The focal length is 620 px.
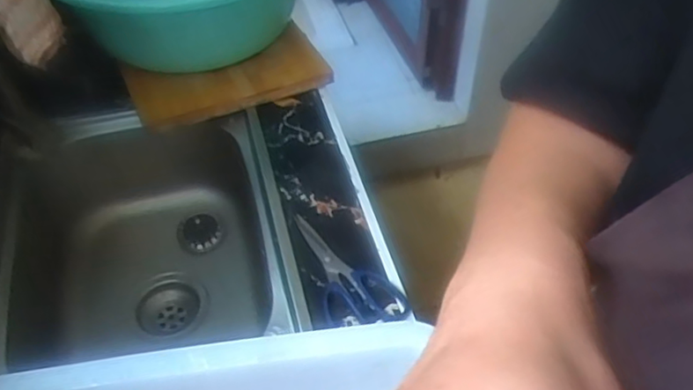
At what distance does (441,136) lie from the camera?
6.498ft

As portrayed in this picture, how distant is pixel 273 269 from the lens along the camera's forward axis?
0.719m

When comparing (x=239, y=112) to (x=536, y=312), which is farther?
(x=239, y=112)

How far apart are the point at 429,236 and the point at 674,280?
1819 millimetres

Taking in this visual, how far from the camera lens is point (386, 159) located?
194.3 centimetres

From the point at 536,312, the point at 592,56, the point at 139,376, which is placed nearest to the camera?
the point at 536,312

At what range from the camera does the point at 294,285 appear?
0.698 metres

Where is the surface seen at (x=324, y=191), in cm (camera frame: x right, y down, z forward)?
(-3.0, -0.5, 83.7)

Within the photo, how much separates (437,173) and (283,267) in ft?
4.415

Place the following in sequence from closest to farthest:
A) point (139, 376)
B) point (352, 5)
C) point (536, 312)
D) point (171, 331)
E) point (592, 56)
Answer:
point (536, 312)
point (592, 56)
point (139, 376)
point (171, 331)
point (352, 5)

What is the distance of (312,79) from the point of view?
37.71 inches

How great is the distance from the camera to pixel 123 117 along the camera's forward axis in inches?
35.85

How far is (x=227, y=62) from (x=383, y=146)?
102.1 centimetres

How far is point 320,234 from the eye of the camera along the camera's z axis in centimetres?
75.6

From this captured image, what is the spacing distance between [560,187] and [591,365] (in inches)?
4.03

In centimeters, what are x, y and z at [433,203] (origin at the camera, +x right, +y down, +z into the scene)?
(28.1, 2.8, 201.3)

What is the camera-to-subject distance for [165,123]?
2.849 ft

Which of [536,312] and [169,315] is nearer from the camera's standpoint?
[536,312]

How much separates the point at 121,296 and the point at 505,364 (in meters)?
0.824

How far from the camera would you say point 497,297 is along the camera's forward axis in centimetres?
20.8

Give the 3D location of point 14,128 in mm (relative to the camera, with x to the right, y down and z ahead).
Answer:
(-420, -85, 784)

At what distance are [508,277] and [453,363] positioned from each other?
46 millimetres

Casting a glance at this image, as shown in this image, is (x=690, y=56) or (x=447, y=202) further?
(x=447, y=202)
